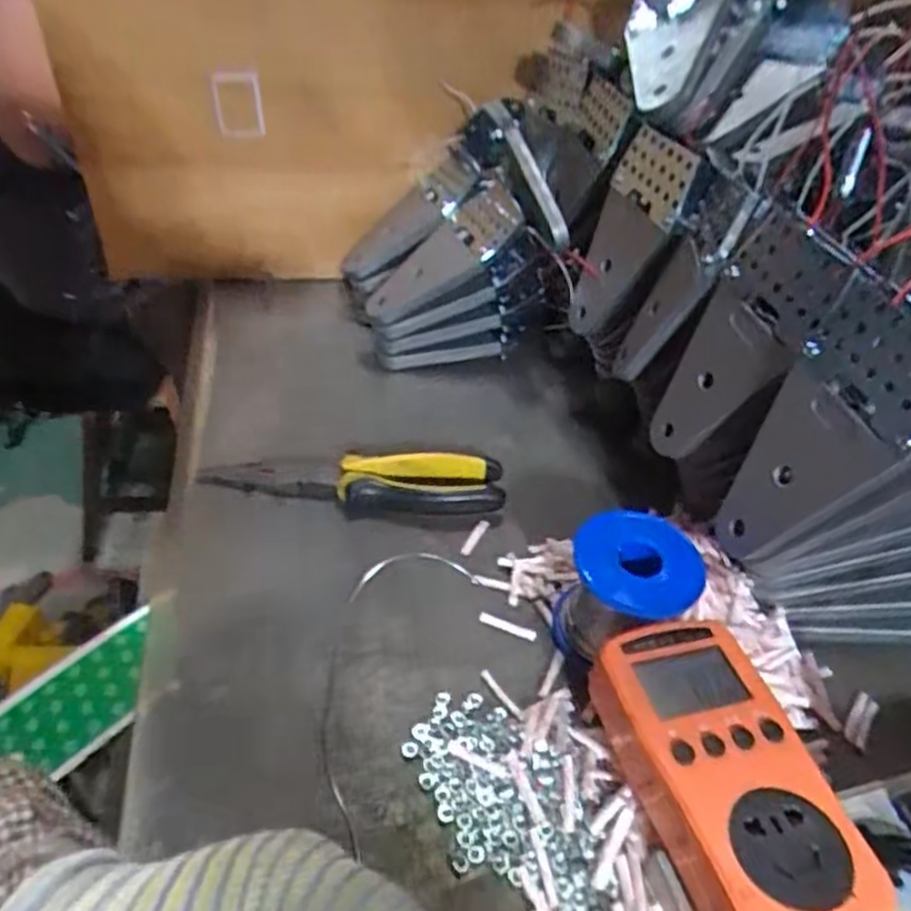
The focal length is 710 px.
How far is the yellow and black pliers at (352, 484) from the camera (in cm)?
45.1
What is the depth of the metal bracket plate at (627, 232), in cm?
44.5
